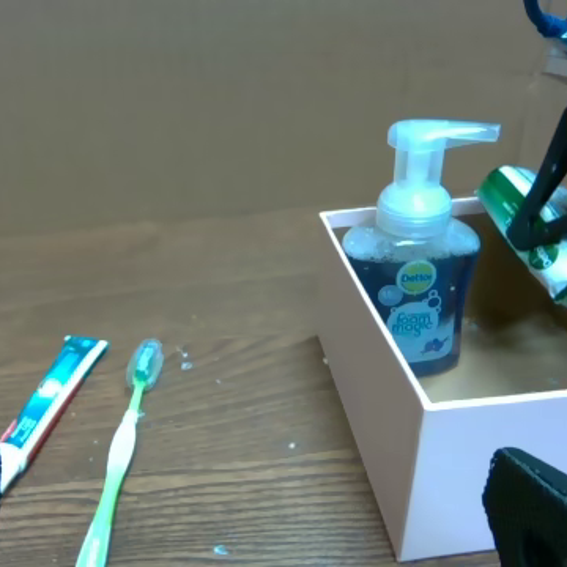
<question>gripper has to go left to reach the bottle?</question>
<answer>No</answer>
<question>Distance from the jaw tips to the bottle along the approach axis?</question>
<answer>Approx. 20.9 centimetres</answer>
